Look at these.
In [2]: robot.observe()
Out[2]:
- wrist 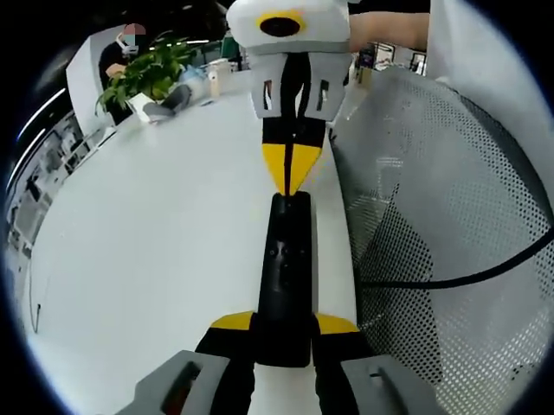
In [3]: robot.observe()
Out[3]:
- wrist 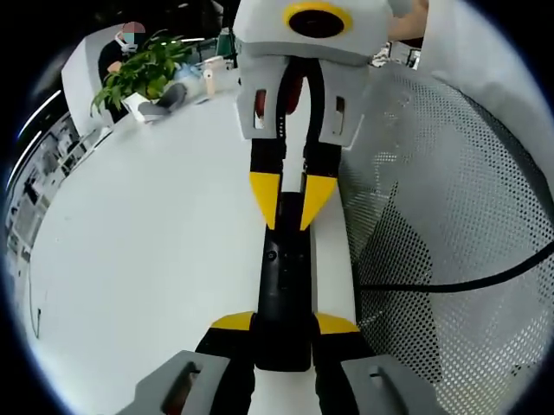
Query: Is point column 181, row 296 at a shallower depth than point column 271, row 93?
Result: no
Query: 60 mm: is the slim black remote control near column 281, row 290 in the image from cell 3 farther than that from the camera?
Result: yes
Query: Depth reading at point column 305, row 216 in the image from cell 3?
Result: About 130 mm.
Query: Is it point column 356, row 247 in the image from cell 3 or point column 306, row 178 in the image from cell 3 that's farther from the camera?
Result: Point column 356, row 247 in the image from cell 3 is farther.
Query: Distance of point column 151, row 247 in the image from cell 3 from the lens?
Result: 156 mm, roughly.
